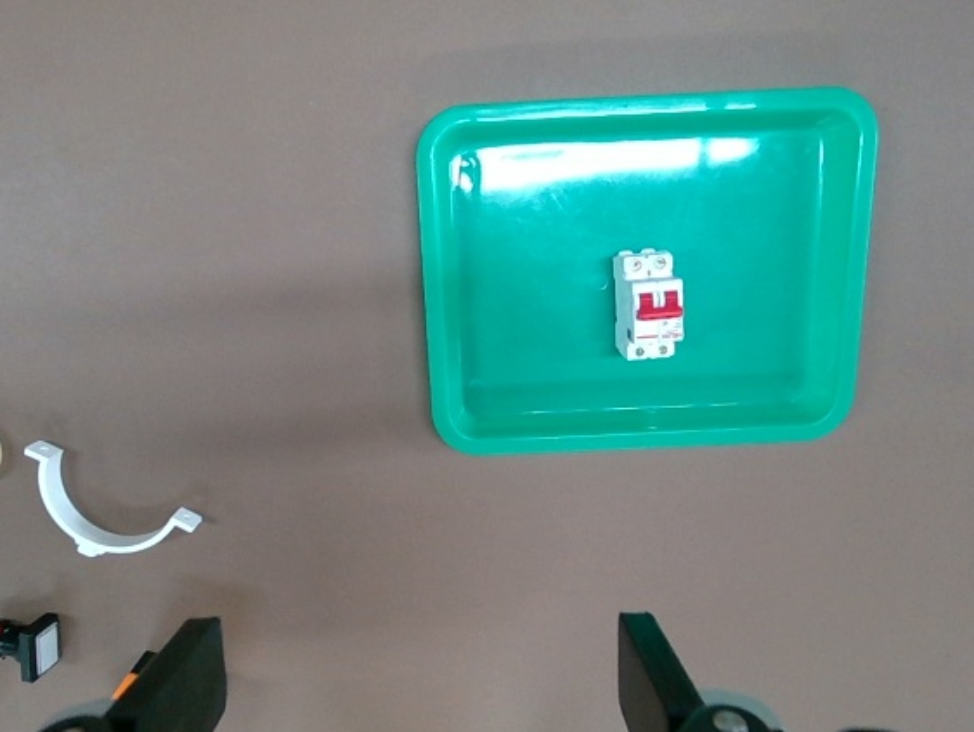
forward reach from the jaw tips to the breaker at pixel (652, 302) ... 12.3 inches
the breaker at pixel (652, 302) left-right offset from the gripper axis ... 5.7 inches to the right
fingers-to-breaker at pixel (652, 302) vertical offset, gripper frame ... 3.1 inches up
